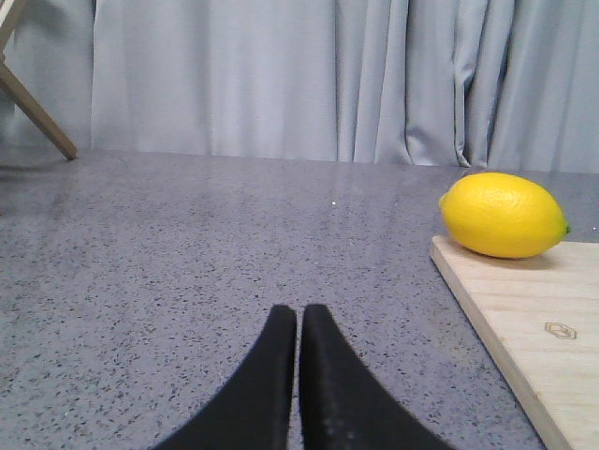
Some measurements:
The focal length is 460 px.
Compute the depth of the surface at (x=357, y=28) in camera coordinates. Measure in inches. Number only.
26.1
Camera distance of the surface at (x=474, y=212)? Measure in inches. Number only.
13.4
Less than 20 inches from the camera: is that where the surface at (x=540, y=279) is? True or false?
True.
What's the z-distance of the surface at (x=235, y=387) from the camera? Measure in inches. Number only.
3.0
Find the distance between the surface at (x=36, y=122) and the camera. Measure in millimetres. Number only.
559
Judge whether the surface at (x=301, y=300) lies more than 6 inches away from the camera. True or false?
True.
